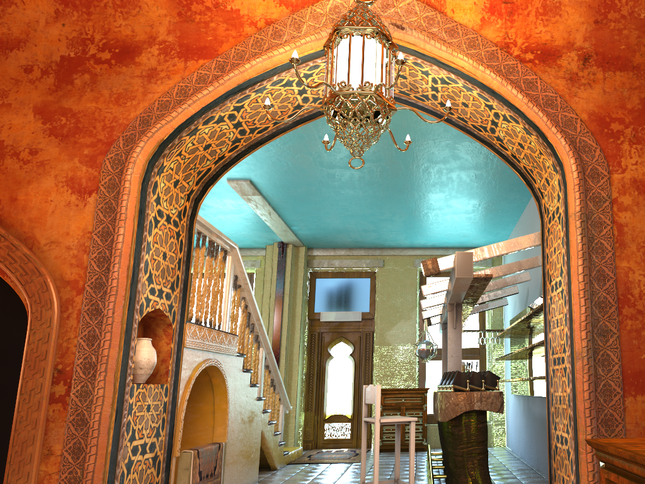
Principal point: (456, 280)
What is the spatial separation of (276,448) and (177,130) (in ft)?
18.8

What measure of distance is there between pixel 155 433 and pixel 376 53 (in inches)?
146

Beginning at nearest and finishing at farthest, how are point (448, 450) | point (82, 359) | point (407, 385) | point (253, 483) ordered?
point (82, 359), point (448, 450), point (253, 483), point (407, 385)

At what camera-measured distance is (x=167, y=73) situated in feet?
15.1

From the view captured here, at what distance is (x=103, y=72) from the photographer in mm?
4557

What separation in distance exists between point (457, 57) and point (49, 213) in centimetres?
357

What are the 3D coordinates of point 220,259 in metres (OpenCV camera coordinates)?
(-2.80, -0.26, 6.48)

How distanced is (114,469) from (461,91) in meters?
4.28

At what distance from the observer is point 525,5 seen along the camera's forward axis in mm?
4753

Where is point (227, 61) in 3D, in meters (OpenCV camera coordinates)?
(-1.96, -1.88, 4.62)

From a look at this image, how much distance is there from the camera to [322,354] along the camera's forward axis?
1206cm

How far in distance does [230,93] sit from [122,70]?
2.92ft

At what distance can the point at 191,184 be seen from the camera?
5238 mm

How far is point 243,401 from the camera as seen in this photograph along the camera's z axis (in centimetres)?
706

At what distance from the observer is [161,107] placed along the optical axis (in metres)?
4.51

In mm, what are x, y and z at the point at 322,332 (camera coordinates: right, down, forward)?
(-2923, 1179, 12177)

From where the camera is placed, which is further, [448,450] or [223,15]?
[448,450]

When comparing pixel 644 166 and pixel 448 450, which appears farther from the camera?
pixel 448 450

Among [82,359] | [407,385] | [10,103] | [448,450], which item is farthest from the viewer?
[407,385]

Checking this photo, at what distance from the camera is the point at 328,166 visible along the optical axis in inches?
304

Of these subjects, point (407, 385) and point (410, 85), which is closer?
point (410, 85)

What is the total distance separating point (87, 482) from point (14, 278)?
1.70 metres

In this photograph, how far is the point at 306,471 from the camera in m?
8.62
